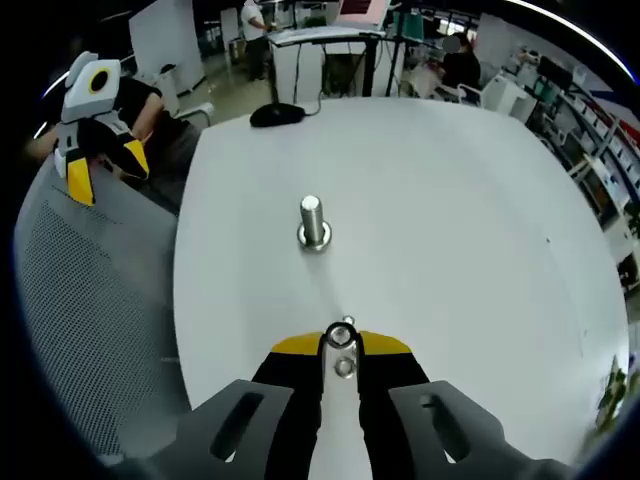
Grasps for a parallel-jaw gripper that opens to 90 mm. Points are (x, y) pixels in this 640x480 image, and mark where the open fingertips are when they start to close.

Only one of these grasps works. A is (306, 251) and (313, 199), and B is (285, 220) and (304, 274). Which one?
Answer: A

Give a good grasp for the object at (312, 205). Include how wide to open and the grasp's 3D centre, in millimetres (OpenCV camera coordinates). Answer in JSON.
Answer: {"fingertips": [[292, 223], [334, 223]], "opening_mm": 41, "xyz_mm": [-18, -17, 203]}

